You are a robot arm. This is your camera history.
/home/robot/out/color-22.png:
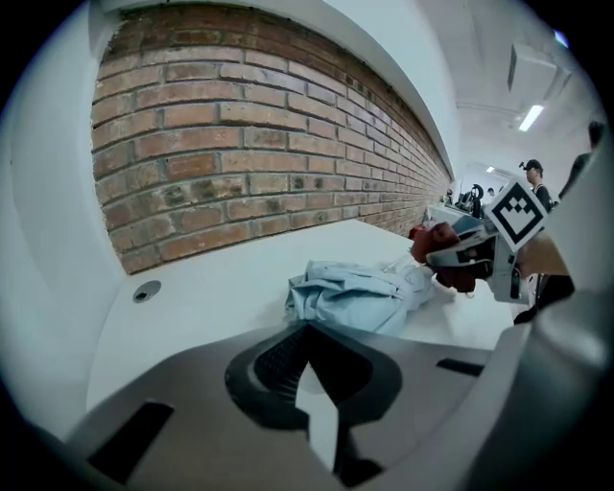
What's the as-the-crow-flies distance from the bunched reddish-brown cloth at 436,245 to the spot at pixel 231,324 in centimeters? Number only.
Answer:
34.3
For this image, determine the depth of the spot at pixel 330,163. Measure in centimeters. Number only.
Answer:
45.5
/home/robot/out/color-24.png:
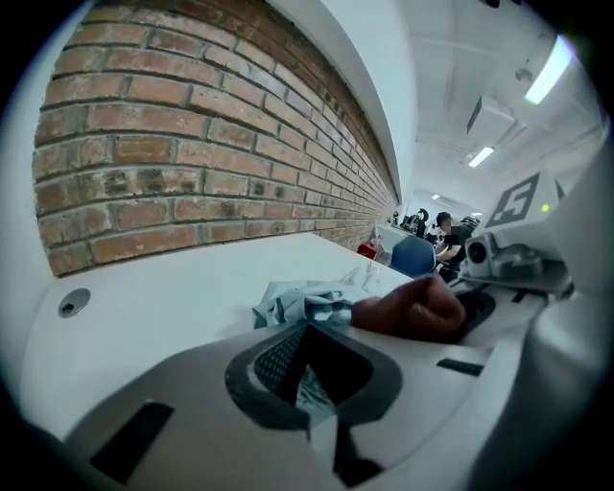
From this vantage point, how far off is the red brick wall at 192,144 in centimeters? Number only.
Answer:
17.8
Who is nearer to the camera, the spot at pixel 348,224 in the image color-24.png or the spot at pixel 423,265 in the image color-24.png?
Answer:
spot at pixel 348,224 in the image color-24.png
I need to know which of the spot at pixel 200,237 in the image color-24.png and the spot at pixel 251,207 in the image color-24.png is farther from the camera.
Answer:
spot at pixel 251,207 in the image color-24.png
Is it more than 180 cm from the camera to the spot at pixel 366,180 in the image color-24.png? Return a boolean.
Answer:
false
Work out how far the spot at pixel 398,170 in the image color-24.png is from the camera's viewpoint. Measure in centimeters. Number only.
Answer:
122.2
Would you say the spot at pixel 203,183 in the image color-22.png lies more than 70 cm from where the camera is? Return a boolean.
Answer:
false
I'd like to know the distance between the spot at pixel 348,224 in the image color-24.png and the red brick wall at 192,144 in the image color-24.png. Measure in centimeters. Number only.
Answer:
91.7
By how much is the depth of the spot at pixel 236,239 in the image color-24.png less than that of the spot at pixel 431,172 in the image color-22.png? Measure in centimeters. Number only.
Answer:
92.9
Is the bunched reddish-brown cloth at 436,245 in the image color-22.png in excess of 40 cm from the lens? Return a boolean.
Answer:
false
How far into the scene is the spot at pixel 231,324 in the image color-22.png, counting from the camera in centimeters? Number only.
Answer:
17.6
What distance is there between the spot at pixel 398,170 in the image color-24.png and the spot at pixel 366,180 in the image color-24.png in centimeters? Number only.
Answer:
66.3
